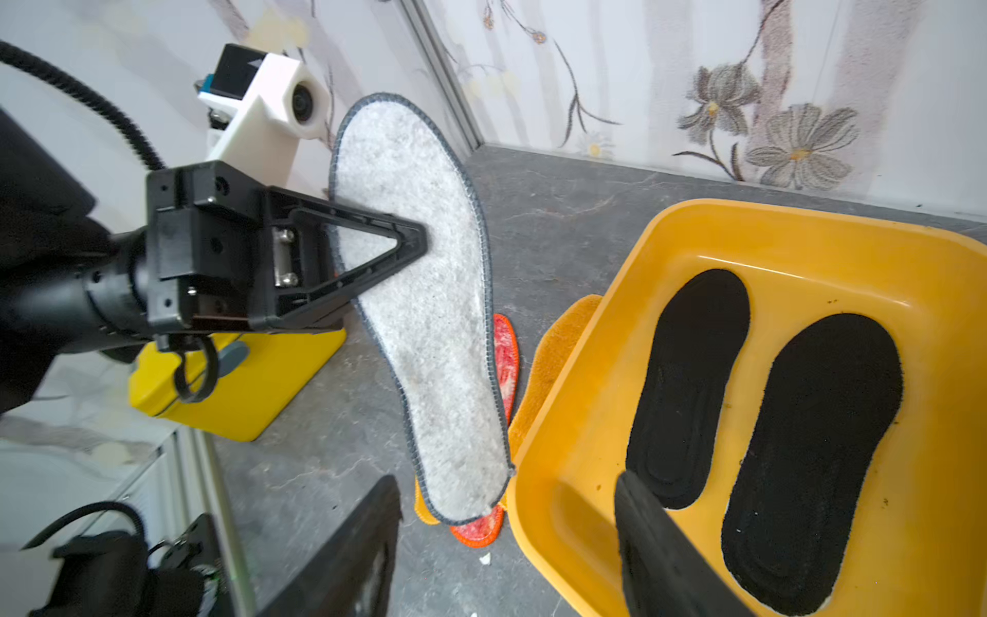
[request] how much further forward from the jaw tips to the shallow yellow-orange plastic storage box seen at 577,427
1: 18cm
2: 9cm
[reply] 1
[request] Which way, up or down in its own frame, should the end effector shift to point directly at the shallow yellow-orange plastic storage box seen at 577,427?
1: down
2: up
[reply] 1
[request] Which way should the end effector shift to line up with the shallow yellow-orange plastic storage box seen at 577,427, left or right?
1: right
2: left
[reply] 1
